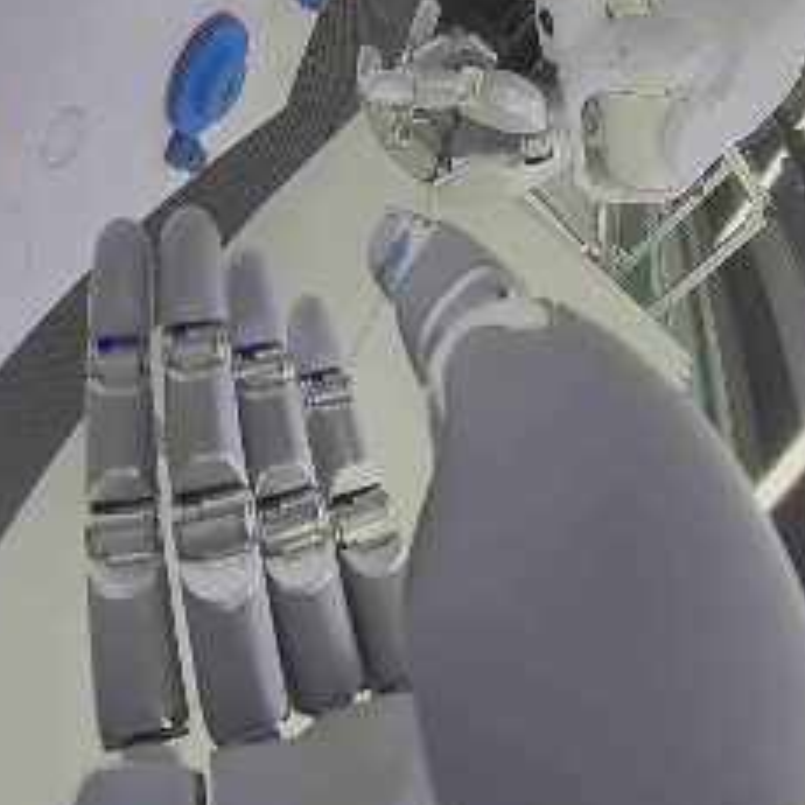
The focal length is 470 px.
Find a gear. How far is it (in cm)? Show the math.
Location: (211, 64)
Edges: (180, 134), (236, 22)
Size in the image = √((236 − 180)² + (134 − 22)²) = 125 px
True size ≈ 6.1 cm
Distance = focal length × true size / size in the image = 470 × 6.1 / 125 = 22.9 cm
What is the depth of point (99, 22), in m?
0.135
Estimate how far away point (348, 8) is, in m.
0.391
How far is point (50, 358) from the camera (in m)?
0.236
